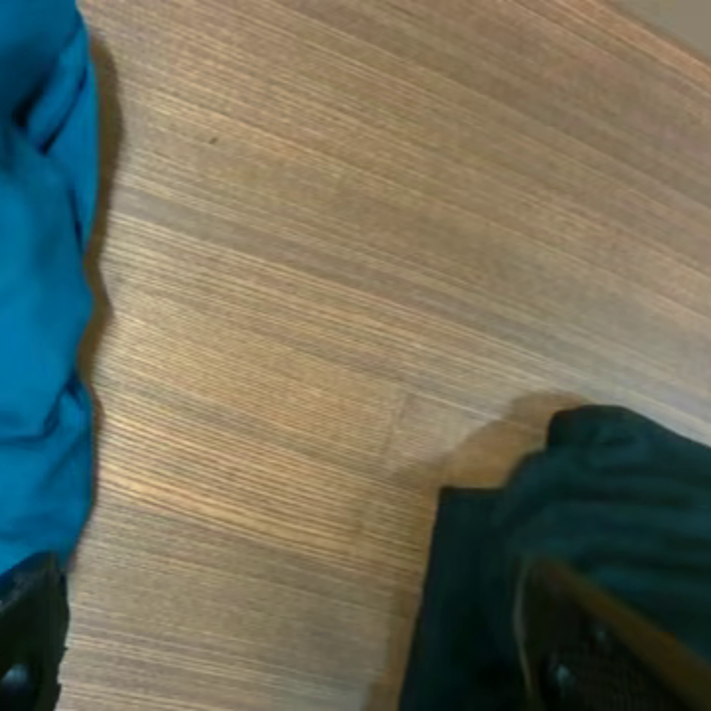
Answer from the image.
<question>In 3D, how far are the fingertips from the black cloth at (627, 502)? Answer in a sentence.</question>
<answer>From the end effector fingertips to the black cloth it is 30.7 cm.</answer>
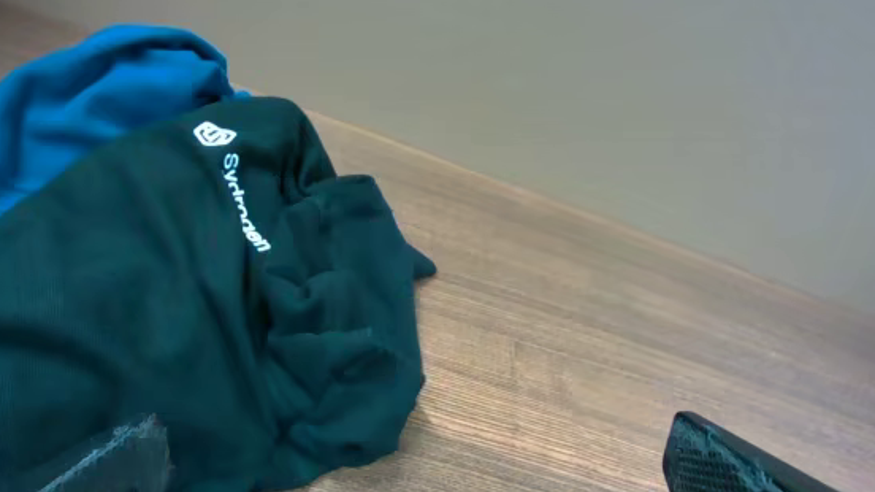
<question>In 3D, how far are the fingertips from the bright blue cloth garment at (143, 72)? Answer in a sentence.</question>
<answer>From the end effector fingertips to the bright blue cloth garment it is 31.7 cm.</answer>
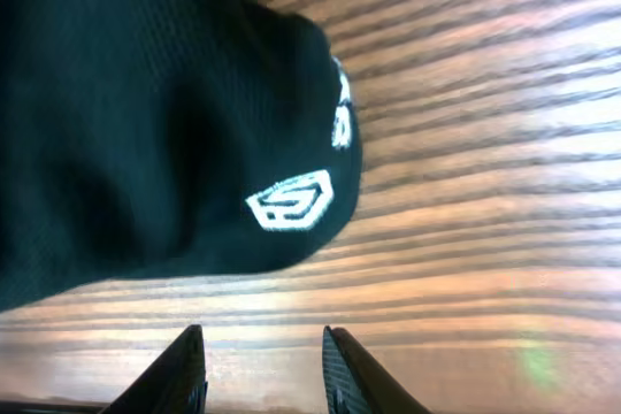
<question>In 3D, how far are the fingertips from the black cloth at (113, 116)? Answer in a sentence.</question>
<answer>From the end effector fingertips to the black cloth it is 7.0 cm.</answer>
